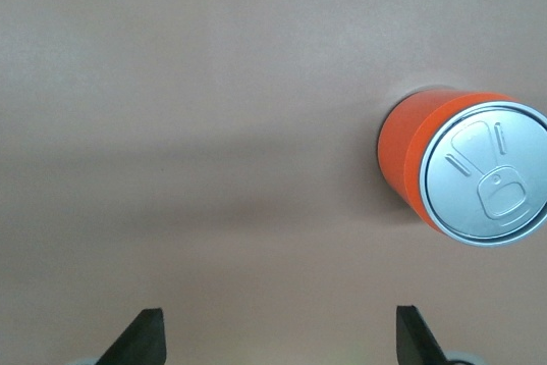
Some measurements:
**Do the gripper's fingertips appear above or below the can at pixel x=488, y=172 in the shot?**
Below

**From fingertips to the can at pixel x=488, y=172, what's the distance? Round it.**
Approx. 34 cm

